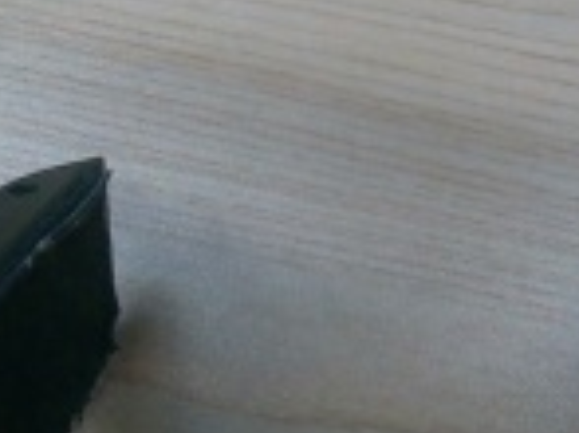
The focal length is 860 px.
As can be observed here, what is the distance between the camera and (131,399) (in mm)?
103

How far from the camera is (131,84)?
0.401 feet

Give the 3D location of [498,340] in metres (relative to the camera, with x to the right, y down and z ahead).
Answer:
(0.026, 0.015, 0.104)

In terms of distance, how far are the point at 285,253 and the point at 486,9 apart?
49 mm

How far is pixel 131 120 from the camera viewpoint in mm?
120

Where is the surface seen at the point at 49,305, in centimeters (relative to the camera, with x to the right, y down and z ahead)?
(-2.1, 0.8, 7.5)

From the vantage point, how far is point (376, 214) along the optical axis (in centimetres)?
11.2

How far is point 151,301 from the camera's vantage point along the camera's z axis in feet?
0.354

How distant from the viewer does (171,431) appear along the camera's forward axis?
10.1cm

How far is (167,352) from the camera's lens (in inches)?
4.14

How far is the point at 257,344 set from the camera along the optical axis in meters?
0.105

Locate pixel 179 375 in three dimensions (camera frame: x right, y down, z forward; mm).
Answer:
(-13, 19, 104)

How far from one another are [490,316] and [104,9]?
2.83 inches

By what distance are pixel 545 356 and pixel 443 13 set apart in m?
0.053

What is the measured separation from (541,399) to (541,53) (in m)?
0.051

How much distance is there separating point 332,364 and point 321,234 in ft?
0.056

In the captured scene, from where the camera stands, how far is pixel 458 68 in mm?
121

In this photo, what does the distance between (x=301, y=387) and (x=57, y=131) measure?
0.162 feet
